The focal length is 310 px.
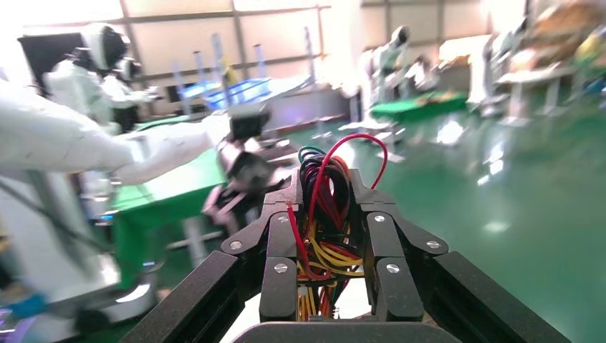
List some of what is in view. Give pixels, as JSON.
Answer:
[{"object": "wires", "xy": [321, 215]}]

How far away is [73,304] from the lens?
1.648 meters

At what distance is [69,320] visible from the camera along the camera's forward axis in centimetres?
166.2

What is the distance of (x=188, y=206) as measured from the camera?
54.16 inches

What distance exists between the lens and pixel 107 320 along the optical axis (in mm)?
1721

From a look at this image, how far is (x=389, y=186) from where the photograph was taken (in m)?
2.894

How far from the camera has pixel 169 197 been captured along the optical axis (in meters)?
1.334
